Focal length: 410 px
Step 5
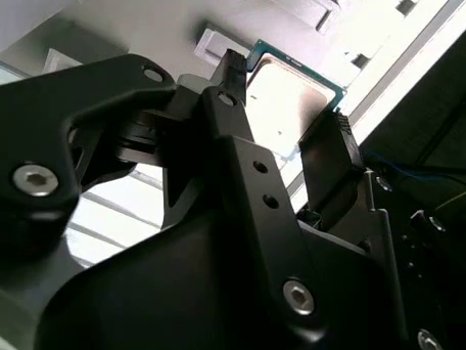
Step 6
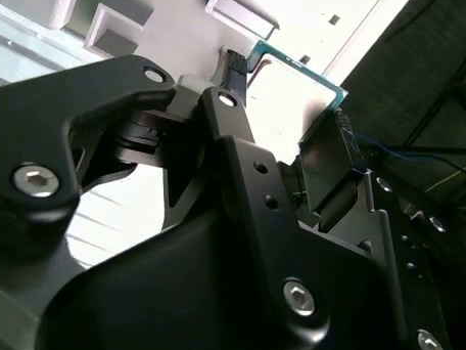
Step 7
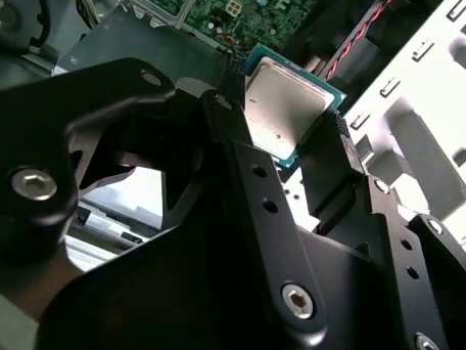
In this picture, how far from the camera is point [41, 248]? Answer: 6.7 centimeters
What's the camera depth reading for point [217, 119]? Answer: 10.6 centimeters
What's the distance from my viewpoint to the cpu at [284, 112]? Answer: 15.3 centimeters
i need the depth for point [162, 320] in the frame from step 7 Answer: 6.2 centimeters
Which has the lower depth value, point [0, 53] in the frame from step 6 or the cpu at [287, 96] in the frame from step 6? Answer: The cpu at [287, 96] in the frame from step 6
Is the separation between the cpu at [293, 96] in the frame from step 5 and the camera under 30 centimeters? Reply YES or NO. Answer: YES
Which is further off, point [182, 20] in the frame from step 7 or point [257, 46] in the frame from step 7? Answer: Point [182, 20] in the frame from step 7
